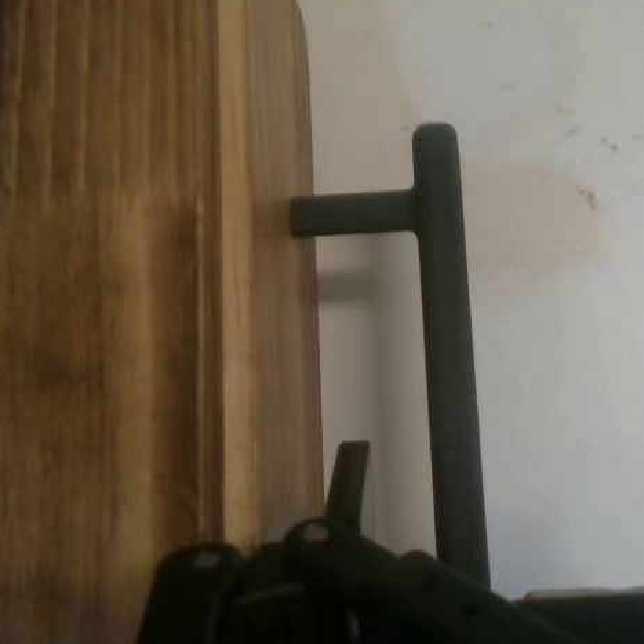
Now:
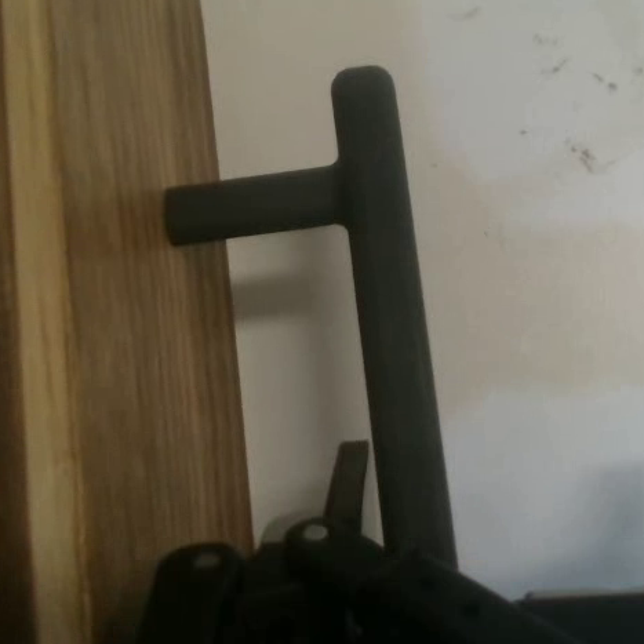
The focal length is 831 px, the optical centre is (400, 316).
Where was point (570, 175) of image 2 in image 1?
[578, 212]
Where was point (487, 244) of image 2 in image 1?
[511, 259]
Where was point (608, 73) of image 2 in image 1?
[612, 137]
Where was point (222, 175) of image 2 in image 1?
[316, 190]
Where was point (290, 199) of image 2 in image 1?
[378, 211]
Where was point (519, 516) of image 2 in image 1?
[522, 466]
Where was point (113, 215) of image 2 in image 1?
[269, 212]
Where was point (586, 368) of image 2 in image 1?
[581, 358]
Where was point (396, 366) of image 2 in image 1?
[446, 330]
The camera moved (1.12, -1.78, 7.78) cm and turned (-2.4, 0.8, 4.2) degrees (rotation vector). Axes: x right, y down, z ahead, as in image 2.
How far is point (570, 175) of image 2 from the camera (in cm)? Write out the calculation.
Match in image 1: (578, 212)
Lens distortion: small
With the camera's turn undone = (578, 212) rotated by (2.4, -0.8, -4.2) degrees = (558, 164)
Shift in x = 558 − 570 = -12 px
Pixels from centre = 558 − 400 = 158 px
Depth = (focal length × move right − pixels from centre × move ahead) / shift = (831 × 1.12 − 158 × 7.78) / (-12) = (930.72 − 1229.24) / (-12) = -298.52 / (-12) = 24.9 cm
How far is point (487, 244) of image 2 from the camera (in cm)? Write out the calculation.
Match in image 1: (511, 259)
Lens distortion: small
With the camera's turn undone = (511, 259) rotated by (2.4, -0.8, -4.2) degrees = (494, 216)
Shift in y = 216 − 244 = -28 px
Pixels from centre = 216 − 316 = -100 px
Depth = (focal length × move down − pixels from centre × move ahead) / shift = (831 × (-1.78) − (-100) × 7.78) / (-28) = (-1479.18 − (-778)) / (-28) = -701.18 / (-28) = 25.0 cm
